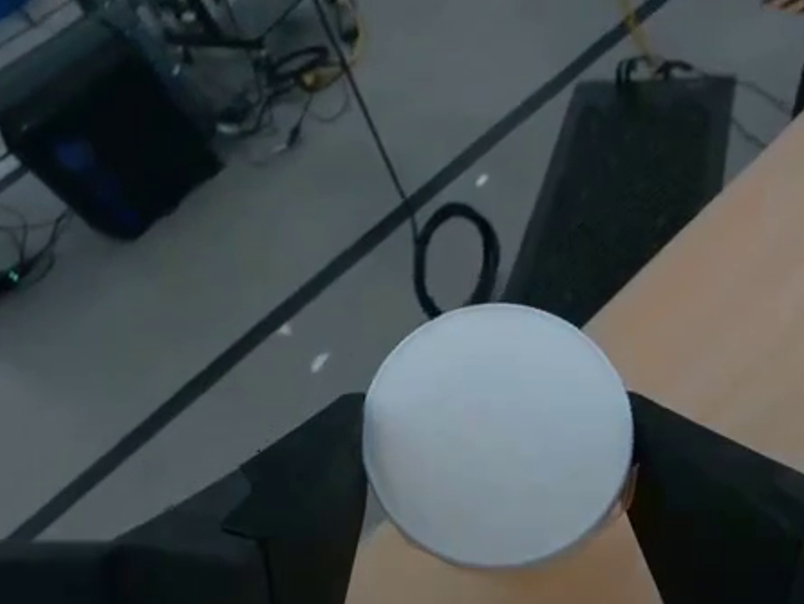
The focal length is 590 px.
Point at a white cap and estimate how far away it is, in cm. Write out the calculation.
Pixel: (499, 425)
Edges: (364, 435), (631, 435)
Apparent size = 631 − 364 = 267 px
True size ≈ 4.2 cm
Depth = focal length × true size / apparent size = 590 × 4.2 / 267 = 9.3 cm
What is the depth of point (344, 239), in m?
1.764
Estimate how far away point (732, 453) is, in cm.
7.9
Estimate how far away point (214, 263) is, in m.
1.877
